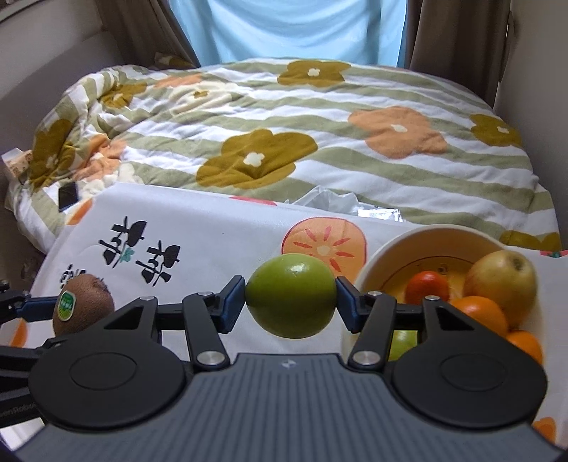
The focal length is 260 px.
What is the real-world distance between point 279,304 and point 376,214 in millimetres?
365

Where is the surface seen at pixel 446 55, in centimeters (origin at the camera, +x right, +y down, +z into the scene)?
(77.1, -78.6, 92.9)

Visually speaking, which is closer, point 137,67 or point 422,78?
point 422,78

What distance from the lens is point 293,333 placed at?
12.2cm

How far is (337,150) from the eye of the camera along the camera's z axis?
2.048 feet

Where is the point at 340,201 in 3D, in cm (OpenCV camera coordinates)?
(9.4, -3.0, 45.6)

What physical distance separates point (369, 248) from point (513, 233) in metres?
0.462

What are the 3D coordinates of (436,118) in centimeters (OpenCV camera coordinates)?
(47.9, -32.1, 71.2)

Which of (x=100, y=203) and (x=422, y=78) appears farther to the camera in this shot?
(x=422, y=78)

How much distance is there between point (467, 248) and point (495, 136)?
0.722 metres

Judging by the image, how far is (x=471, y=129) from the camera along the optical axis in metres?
0.676

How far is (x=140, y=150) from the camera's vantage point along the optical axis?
75.8cm

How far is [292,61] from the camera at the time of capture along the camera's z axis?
3.345 feet

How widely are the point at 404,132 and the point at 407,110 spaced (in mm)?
144

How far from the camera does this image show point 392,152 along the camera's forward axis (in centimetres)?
61.8

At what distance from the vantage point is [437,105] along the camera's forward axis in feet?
2.493

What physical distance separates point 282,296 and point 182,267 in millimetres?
170

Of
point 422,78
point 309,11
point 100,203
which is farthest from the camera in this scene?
point 309,11

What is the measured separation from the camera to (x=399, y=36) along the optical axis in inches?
41.95

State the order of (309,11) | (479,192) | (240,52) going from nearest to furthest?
(479,192) → (309,11) → (240,52)

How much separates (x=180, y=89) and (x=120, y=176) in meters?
0.462

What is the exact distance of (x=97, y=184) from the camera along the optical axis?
665mm
